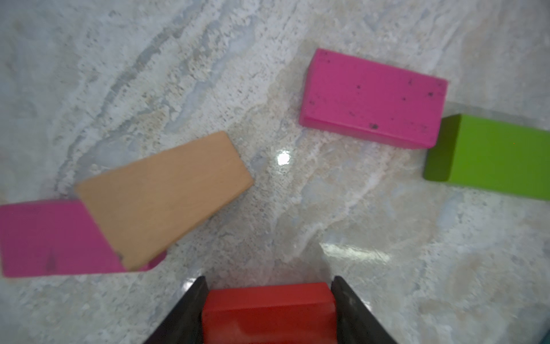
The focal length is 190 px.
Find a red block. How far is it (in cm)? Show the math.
Location: (276, 314)
Edges: (202, 313), (336, 313)
Size in pixels = 336 - 202 = 134 px
True size ≈ 5.7 cm
Depth = focal length * true size / size in pixels = 190 * 5.7 / 134 = 8.1 cm
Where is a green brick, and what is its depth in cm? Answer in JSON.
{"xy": [489, 154], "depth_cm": 8.7}
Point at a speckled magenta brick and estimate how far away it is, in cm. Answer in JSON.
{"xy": [369, 101], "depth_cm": 8.3}
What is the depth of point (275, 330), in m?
0.080
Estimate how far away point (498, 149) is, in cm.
8.7
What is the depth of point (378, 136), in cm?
8.6
